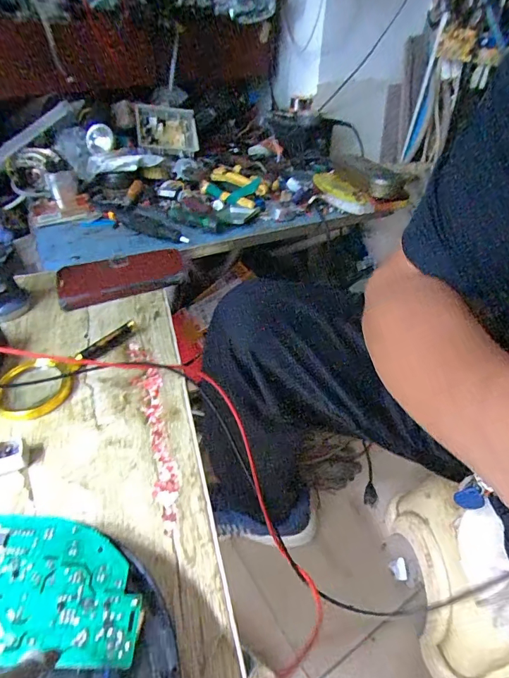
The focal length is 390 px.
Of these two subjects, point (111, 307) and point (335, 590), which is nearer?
point (111, 307)

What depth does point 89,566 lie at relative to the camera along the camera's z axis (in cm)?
24.1

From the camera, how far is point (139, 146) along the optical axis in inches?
30.73

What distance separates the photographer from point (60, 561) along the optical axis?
0.241 metres

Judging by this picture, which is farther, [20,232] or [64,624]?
[20,232]

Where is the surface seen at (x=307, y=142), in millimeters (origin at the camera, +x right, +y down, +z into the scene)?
(132, -490, 981)

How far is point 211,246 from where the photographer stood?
2.141 feet

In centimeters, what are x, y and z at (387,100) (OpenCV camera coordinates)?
(36.5, -65.6, 108.5)

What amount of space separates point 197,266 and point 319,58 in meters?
0.689

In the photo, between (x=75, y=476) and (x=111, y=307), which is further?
(x=111, y=307)

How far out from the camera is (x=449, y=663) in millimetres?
572

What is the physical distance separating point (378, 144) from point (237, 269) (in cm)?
65.9

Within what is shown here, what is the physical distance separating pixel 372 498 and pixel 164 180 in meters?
0.758

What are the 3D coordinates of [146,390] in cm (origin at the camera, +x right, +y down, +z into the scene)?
(-10.7, 5.1, 39.0)

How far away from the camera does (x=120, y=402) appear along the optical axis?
381 mm

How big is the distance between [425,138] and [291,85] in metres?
0.421

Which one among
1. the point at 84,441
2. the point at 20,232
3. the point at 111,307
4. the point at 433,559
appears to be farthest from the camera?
the point at 20,232

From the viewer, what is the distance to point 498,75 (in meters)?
1.006

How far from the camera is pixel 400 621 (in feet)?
2.107

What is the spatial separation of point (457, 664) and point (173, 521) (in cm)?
55.0

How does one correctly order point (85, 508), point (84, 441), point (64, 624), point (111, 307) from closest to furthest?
point (64, 624) < point (85, 508) < point (84, 441) < point (111, 307)

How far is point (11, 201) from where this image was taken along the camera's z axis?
766 millimetres

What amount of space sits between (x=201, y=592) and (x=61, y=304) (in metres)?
0.367
